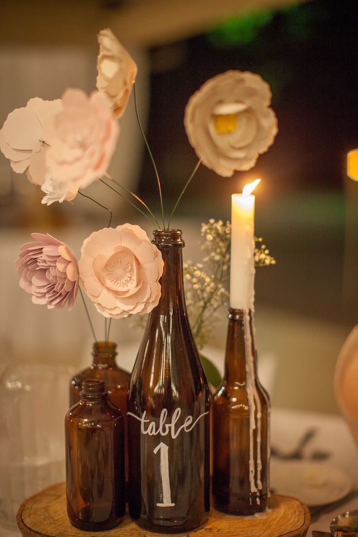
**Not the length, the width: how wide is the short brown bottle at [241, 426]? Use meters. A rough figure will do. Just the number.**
0.06

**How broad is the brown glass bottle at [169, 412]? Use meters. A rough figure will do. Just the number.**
0.08

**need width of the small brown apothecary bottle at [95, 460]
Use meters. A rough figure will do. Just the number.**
0.06

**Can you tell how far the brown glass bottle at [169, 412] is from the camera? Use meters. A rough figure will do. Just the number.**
0.82

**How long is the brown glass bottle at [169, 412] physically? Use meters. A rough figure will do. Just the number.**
0.31

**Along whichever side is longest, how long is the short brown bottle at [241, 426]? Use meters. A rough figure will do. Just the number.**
0.22

